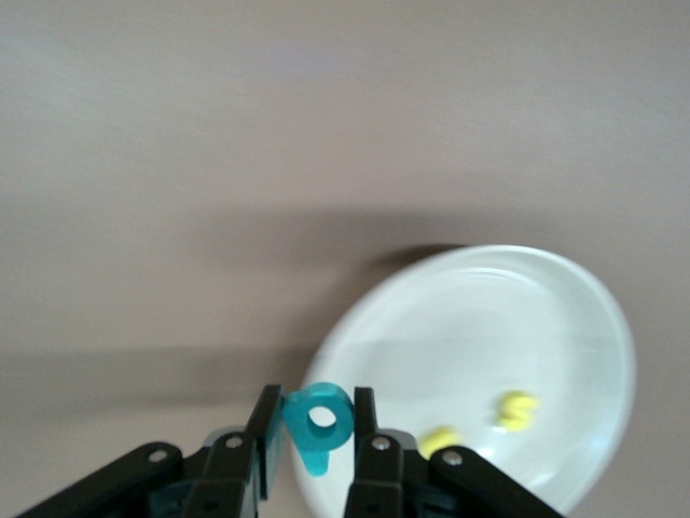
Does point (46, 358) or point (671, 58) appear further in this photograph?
point (671, 58)

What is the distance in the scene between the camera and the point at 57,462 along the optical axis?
216mm

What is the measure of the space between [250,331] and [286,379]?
0.113 feet

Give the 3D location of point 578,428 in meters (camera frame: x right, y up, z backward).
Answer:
(0.149, -0.109, -0.267)

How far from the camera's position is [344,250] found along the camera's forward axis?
0.223 metres

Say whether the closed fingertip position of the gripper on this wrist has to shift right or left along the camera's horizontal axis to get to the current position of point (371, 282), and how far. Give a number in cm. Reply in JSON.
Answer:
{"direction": "right", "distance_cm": 2.4}

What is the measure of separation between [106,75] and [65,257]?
3.39 inches

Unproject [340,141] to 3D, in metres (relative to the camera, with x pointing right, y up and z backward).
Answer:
(-0.004, 0.060, -0.211)

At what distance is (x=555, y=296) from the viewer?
0.247 m

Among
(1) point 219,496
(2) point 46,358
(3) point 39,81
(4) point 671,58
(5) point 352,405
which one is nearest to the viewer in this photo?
(1) point 219,496

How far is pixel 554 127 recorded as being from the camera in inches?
9.18

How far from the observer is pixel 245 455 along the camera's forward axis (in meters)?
0.113

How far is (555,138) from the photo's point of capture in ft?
0.770

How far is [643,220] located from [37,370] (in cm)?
35.2

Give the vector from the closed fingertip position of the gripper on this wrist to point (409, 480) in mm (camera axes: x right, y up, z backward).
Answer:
(27, 3, 56)

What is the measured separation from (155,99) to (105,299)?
0.099 m

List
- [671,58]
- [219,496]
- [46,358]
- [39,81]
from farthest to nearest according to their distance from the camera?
[671,58] → [46,358] → [39,81] → [219,496]

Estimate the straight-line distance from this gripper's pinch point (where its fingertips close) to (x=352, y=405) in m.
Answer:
0.020

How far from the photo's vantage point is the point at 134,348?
0.211m

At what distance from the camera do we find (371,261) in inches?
8.93

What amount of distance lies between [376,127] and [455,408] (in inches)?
6.72

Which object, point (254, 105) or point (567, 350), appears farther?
point (567, 350)

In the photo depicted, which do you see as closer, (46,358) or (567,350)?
(46,358)

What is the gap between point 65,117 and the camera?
184 millimetres

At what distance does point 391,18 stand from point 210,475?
207mm

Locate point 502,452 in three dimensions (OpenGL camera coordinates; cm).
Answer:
(10.1, -12.4, -26.9)

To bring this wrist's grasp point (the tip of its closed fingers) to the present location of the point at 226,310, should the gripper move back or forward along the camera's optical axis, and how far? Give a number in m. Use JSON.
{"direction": "forward", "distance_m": 0.053}
